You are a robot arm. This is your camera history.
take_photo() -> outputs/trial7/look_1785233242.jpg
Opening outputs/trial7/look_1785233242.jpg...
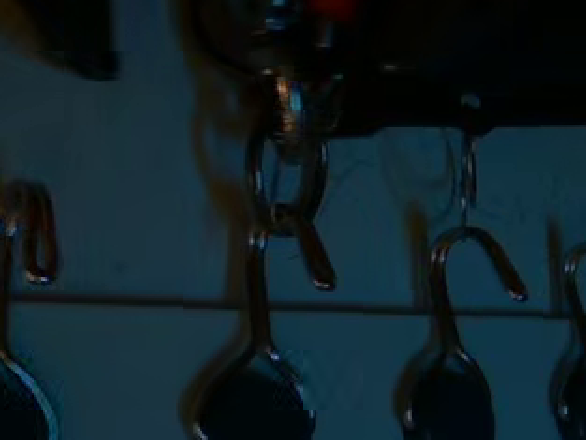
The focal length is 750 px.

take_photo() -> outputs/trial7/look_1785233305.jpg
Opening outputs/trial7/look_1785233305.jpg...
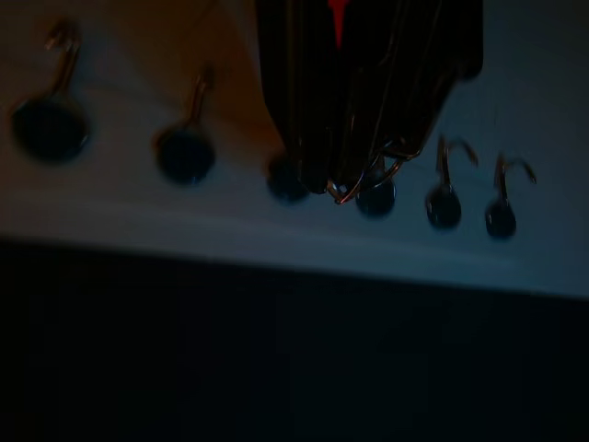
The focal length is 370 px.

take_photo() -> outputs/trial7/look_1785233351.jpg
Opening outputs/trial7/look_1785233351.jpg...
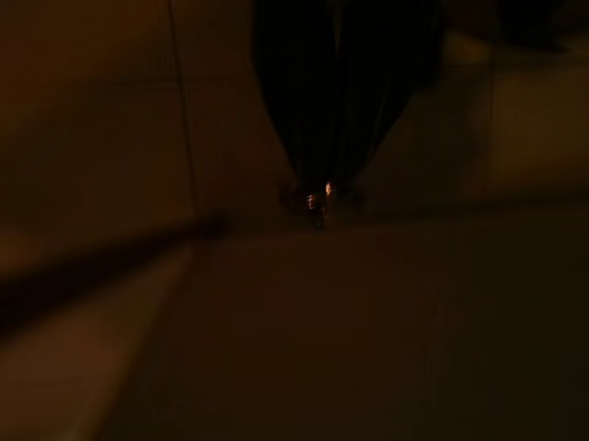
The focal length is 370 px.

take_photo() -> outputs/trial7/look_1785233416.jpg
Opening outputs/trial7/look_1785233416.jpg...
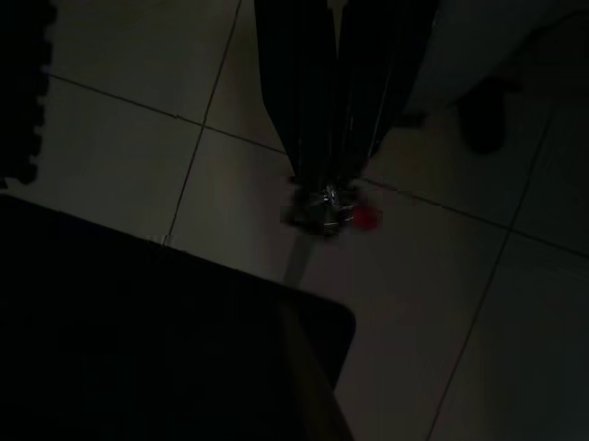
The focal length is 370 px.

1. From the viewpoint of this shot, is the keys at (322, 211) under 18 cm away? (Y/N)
Y
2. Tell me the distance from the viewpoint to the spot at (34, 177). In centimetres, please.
68.7
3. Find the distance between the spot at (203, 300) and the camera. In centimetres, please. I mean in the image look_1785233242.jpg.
11.4
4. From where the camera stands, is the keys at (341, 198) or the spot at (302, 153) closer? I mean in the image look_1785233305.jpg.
spot at (302, 153)
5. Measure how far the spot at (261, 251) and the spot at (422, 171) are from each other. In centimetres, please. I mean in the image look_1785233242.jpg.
4.1
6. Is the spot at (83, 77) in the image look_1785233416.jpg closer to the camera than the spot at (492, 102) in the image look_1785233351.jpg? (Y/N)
Y
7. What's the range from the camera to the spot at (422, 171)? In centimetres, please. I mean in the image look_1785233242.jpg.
14.5
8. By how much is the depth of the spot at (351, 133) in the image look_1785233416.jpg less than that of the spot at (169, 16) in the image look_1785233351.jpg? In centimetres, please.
52.1
